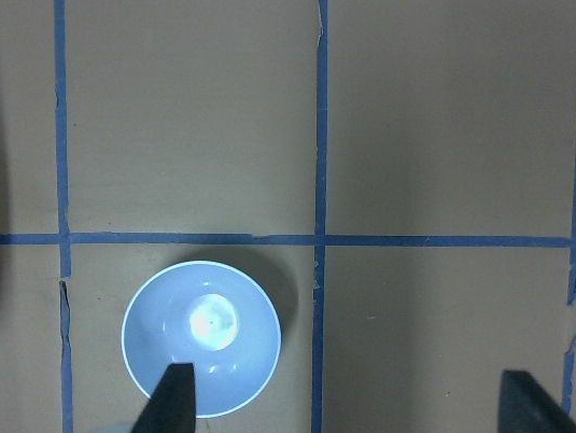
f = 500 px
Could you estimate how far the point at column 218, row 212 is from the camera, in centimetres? 47.7cm
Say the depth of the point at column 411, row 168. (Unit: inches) 18.5in
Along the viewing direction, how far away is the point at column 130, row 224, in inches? 18.8in
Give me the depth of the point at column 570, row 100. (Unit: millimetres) 463mm
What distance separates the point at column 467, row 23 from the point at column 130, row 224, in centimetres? 36.7cm
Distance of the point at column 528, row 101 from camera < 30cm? no
